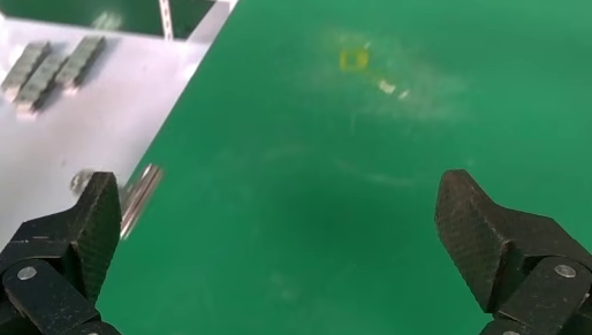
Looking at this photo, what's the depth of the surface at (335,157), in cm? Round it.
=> 43 centimeters.
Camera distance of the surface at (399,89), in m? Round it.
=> 0.50 meters.
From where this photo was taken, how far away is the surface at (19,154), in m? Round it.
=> 0.54 meters.
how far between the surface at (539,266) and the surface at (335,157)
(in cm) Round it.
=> 32 centimeters.
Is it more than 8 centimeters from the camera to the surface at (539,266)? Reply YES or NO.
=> YES.
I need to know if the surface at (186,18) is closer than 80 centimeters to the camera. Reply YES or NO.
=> NO.
